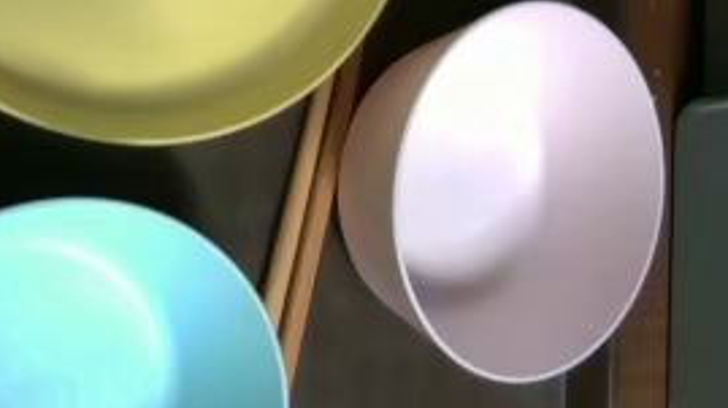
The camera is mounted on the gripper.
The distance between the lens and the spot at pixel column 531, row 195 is 33.9 centimeters.
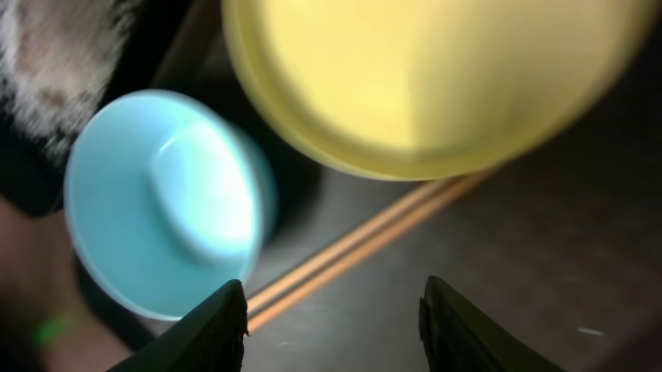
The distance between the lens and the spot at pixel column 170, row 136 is 21.2 centimeters.
